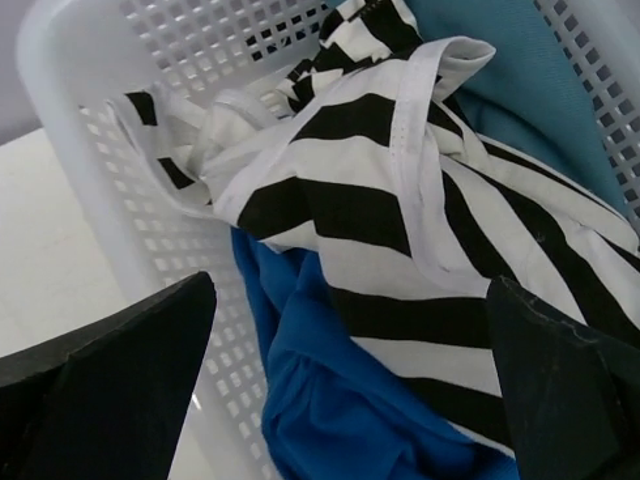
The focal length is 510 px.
Question: Report the distance the basket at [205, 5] lies ahead of the fingertips along the gripper's heading. Tell me briefly.
Answer: Around 18.8 centimetres to go.

Question: Does the basket sit on the left-hand side of the gripper in this picture?
Answer: Yes.

Question: In a straight line, how far is the blue cloth at [528, 101] from the fingertips? Answer in a sentence.
Answer: Distance is 17.7 centimetres.

